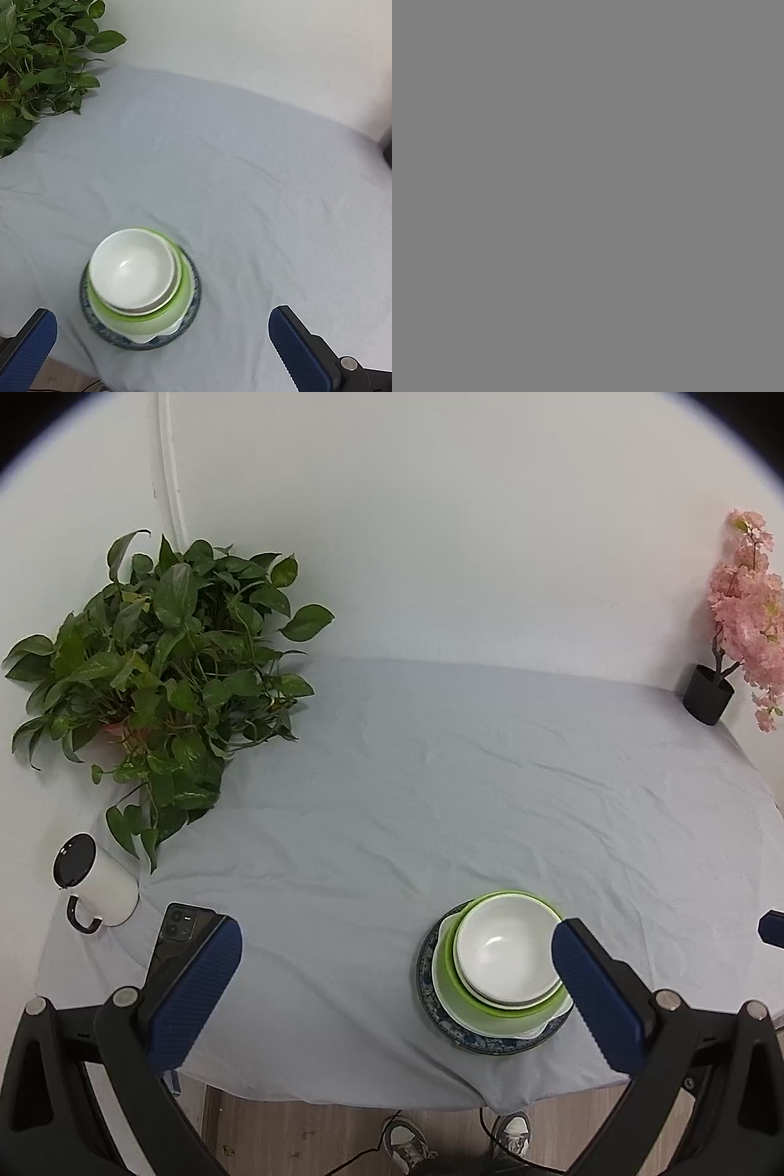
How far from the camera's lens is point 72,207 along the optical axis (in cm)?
49.4

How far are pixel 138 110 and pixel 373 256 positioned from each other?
73.1cm

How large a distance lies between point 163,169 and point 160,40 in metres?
0.457

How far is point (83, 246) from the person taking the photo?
442mm

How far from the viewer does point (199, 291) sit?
40.5 centimetres

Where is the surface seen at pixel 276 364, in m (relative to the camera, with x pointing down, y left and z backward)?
(0.278, -0.149, -0.356)

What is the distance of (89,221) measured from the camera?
0.477m

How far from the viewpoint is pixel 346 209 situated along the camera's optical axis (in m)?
0.573

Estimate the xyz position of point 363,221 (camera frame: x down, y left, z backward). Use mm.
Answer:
(45, -438, -562)

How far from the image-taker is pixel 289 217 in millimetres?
537

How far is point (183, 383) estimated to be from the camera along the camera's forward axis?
32.1 cm

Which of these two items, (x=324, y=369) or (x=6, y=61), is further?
(x=6, y=61)

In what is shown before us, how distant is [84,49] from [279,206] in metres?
0.742

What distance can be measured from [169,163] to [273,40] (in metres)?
0.502

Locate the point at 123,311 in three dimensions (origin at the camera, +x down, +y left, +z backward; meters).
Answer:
(0.151, 0.094, -0.302)

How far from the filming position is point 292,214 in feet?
1.781

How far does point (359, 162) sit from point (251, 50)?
0.463 meters

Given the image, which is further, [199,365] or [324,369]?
[199,365]

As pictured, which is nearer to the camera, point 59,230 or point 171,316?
point 171,316

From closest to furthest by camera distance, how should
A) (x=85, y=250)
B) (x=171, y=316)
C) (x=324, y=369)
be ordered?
(x=324, y=369)
(x=171, y=316)
(x=85, y=250)

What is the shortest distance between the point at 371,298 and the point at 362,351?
121mm

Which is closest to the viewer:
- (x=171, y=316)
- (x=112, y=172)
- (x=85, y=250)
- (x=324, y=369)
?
(x=324, y=369)

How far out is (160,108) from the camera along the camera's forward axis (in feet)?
2.326
